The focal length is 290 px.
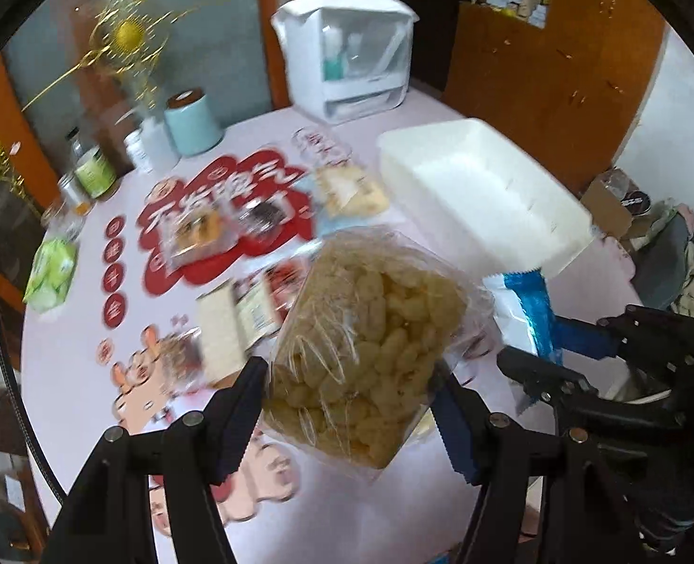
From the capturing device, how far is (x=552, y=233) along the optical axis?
418mm

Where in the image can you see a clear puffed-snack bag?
[368,341]

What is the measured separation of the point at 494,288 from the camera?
5.53 inches

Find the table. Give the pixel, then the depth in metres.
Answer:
(354, 525), 0.220 metres

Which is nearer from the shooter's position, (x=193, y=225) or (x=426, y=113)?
(x=193, y=225)

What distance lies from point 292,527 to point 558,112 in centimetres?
212.4

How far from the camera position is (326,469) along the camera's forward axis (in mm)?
253

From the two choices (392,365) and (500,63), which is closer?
(392,365)

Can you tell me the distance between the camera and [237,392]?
85mm

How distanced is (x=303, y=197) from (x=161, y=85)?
47.3cm

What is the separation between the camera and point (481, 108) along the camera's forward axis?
1707 millimetres

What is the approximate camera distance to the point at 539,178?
39.9 centimetres

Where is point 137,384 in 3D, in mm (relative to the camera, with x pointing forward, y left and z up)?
(287, 271, -131)

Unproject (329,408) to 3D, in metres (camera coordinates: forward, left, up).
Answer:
(0.099, 0.006, -0.046)

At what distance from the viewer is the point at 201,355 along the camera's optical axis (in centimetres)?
30.5

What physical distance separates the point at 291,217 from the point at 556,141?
1.866 meters

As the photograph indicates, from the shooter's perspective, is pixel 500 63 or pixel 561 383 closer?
pixel 561 383

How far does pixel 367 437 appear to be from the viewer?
9.5 centimetres

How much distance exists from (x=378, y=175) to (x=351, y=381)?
45.0 centimetres
